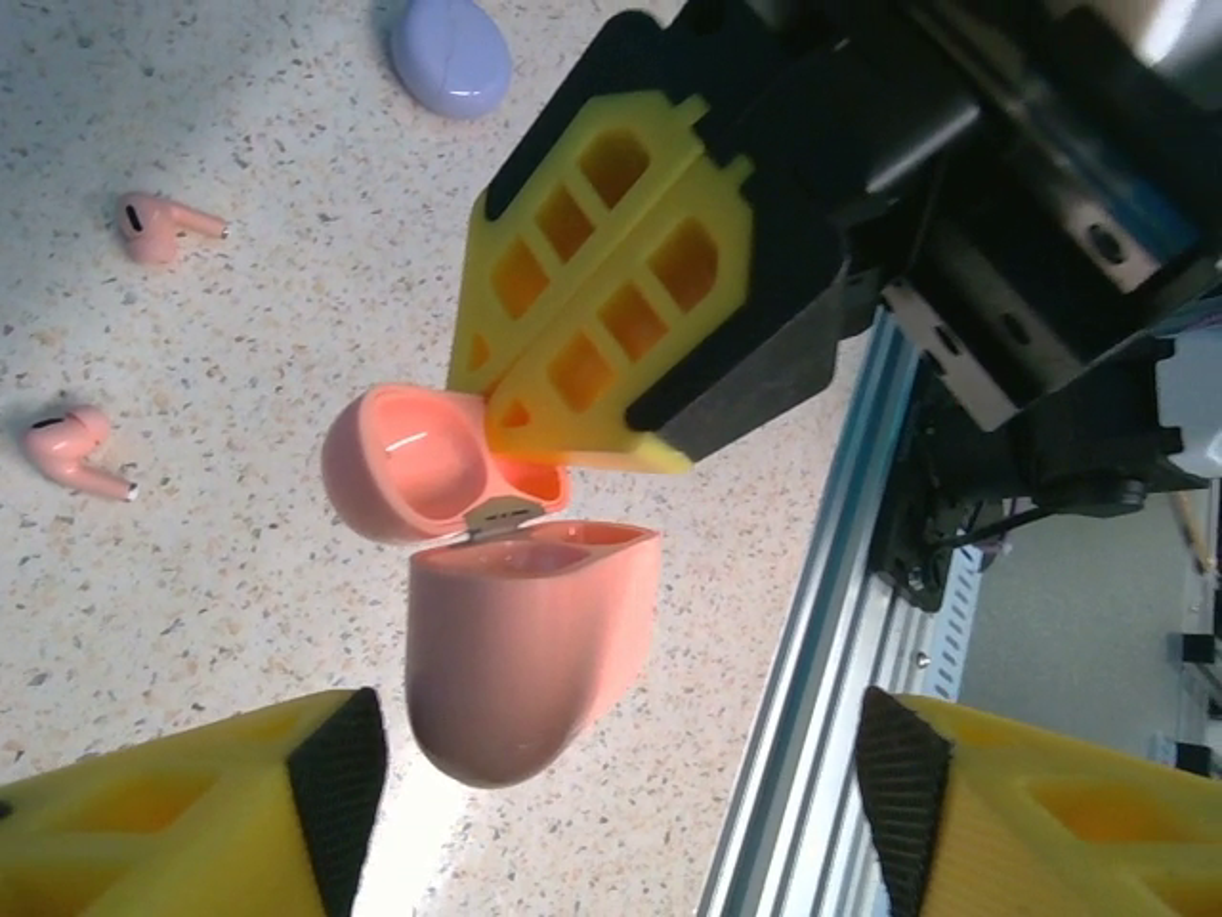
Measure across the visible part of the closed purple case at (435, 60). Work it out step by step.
Actual size ~ 4.9 cm
Edges: (388, 60), (510, 60)
Apparent size = 510 - 388 = 122 px
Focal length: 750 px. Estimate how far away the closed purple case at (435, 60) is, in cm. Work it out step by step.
Distance = focal length * actual size / apparent size = 750 * 4.9 / 122 = 30.1 cm
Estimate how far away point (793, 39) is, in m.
0.099
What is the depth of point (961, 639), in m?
0.489
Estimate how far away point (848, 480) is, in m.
0.438
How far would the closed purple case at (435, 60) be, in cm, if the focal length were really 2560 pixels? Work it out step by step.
Distance = focal length * actual size / apparent size = 2560 * 4.9 / 122 = 102.8 cm
